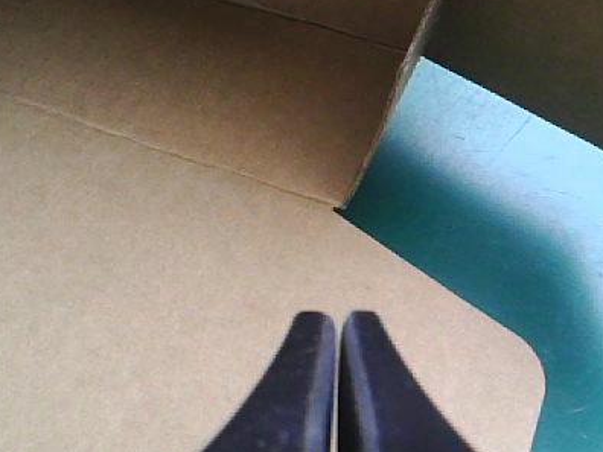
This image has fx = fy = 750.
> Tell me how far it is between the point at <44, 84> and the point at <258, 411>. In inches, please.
12.2 inches.
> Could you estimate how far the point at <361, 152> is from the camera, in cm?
33.2 centimetres.
